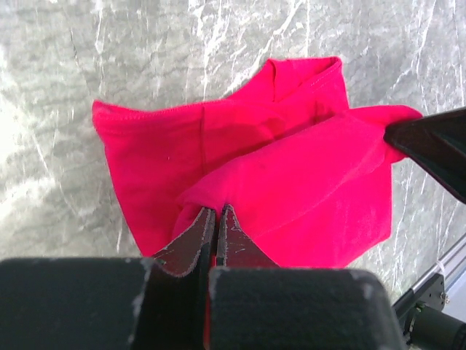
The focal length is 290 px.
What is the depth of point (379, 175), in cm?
26.3
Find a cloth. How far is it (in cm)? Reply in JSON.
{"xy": [280, 149], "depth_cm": 18.3}
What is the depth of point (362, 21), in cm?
31.8
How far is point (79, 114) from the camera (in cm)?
17.8
